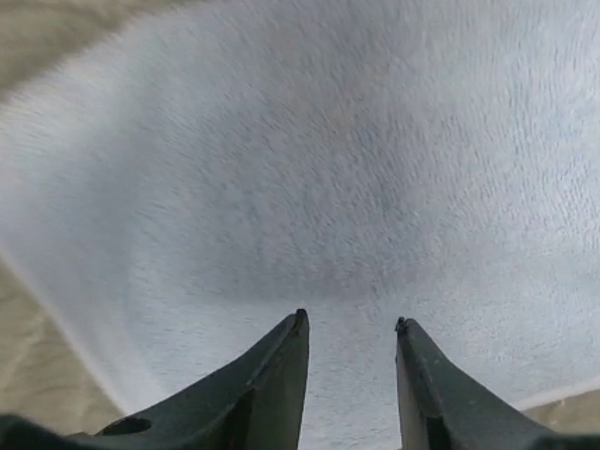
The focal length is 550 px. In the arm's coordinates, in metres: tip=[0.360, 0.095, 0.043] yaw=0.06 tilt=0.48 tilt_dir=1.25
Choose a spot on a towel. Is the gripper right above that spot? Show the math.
Towel: at (534, 144)
Going straight down, the gripper lands at: (337, 276)
Error right in the picture ≈ 0.063 m
Error up in the picture ≈ 0.041 m
Picture right, in the arm's axes = (cos(yaw), sin(yaw)) = (cos(0.06), sin(0.06)) = (0.998, 0.060)
Picture up, in the arm's axes = (-sin(yaw), cos(yaw)) = (-0.060, 0.998)
Move = error right * picture right + error up * picture up = 0.063 * (0.998, 0.060) + 0.041 * (-0.060, 0.998) = (0.060, 0.045) m
New position = tip + move = (0.360, 0.095) + (0.060, 0.045) = (0.420, 0.140) m
Distance to move = sqrt(0.060^2 + 0.045^2) = 0.075 m
Lined up (within 0.02 m)? 0.075 >= 0.02, so no
